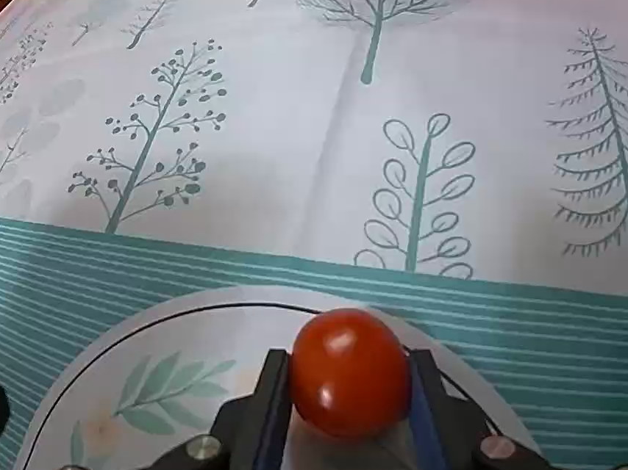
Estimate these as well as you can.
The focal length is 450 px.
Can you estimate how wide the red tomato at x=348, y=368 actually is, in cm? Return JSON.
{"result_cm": 2.9}
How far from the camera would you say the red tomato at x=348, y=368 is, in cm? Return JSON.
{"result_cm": 10.5}
